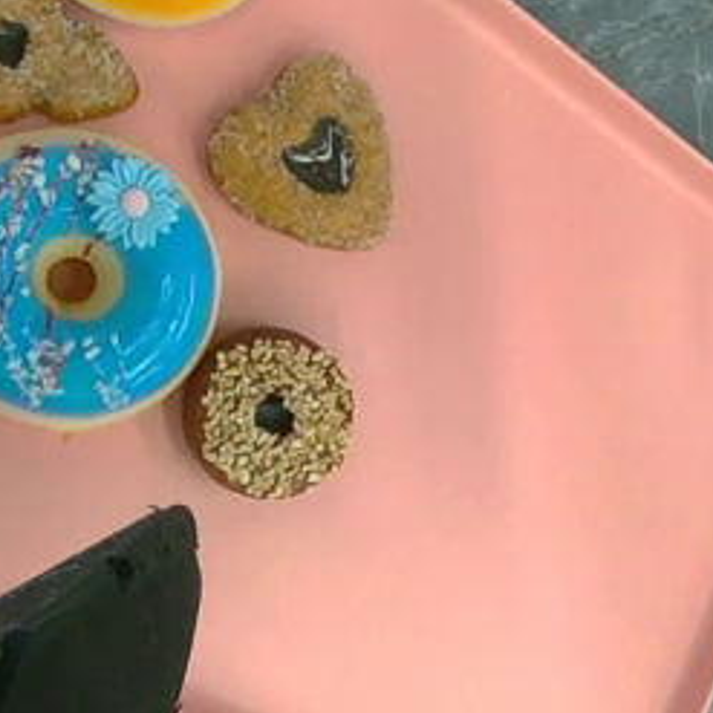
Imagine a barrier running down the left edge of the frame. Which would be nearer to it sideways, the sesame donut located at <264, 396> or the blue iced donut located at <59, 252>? the blue iced donut
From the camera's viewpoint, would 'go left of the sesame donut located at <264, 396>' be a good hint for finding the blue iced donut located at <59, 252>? yes
